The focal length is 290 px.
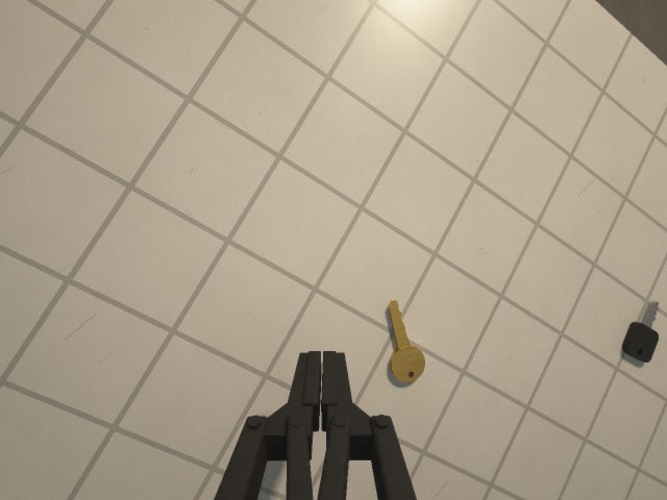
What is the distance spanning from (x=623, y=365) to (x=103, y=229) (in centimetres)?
36.2

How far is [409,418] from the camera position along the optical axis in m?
0.187

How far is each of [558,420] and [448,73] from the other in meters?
0.255

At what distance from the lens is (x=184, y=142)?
16.1cm

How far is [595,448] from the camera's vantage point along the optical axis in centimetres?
21.5

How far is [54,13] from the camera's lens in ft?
0.489

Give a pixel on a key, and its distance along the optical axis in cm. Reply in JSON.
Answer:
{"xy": [404, 350], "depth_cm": 18.2}

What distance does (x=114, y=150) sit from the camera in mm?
154

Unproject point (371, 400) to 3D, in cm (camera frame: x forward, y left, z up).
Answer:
(18.2, -2.4, -9.5)

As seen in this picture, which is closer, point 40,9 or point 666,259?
point 40,9

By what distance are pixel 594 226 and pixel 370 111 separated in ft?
0.613

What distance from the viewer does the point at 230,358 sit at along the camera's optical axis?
0.544ft

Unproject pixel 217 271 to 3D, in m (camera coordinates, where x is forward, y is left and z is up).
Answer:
(0.164, 0.066, -0.012)

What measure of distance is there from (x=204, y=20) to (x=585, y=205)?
0.918 ft

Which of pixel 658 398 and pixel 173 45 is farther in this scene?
pixel 658 398

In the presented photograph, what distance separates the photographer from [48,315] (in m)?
0.149

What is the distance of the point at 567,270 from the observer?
21.0 cm
